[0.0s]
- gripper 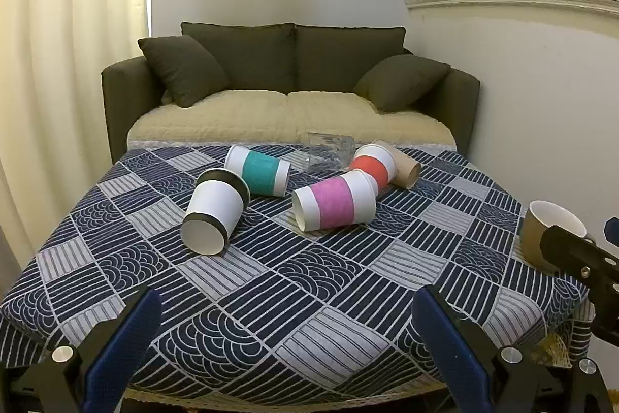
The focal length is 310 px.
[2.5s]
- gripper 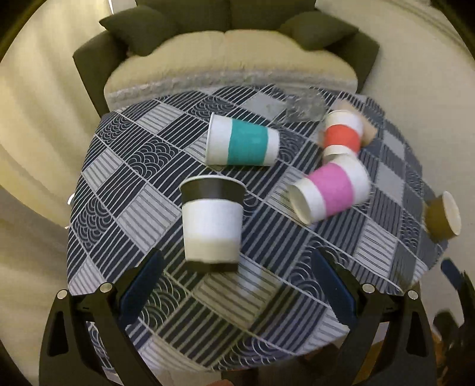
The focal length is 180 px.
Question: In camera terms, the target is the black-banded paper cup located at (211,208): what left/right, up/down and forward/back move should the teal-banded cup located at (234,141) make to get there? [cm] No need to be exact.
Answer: left: 2; down: 8; back: 4

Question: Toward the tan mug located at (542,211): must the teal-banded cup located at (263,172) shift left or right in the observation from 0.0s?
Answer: right

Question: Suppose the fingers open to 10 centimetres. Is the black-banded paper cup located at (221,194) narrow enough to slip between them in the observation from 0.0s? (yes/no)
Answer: yes

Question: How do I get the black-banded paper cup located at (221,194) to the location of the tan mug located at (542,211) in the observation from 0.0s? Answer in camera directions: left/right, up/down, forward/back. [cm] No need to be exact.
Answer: right: 45; down: 2; back: 2

